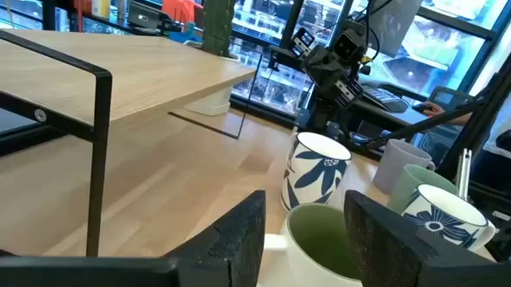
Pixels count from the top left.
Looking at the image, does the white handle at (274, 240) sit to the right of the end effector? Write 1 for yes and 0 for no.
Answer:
0
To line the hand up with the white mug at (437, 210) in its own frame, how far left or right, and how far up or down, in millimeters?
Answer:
174 to the right; 119 down
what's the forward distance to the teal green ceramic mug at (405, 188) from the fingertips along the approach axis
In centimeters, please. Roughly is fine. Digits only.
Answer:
30
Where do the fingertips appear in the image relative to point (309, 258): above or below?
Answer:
above
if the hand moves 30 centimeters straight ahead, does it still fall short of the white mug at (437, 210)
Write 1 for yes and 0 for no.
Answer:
0
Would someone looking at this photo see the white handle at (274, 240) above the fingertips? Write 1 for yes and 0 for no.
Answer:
0
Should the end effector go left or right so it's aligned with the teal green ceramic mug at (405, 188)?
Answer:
right
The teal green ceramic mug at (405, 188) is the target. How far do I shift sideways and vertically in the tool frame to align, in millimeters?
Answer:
191 to the right; 150 down
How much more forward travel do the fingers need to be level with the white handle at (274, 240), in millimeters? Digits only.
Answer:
90
